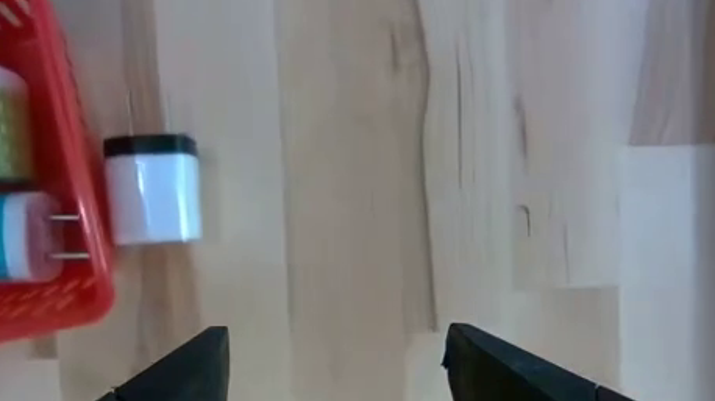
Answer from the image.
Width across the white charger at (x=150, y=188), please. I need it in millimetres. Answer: 28
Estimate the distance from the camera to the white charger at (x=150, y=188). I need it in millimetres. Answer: 164
